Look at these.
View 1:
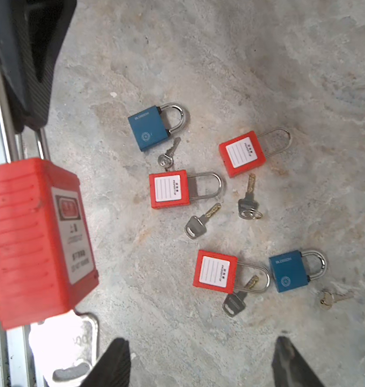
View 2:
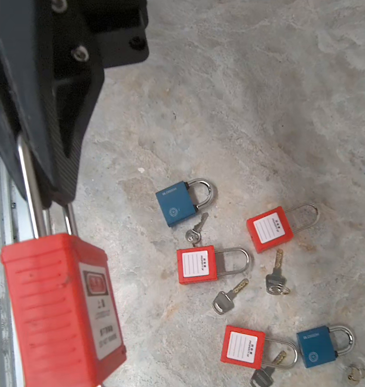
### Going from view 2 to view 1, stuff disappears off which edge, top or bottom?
top

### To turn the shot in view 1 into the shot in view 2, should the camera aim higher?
yes

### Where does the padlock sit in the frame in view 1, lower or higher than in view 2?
higher

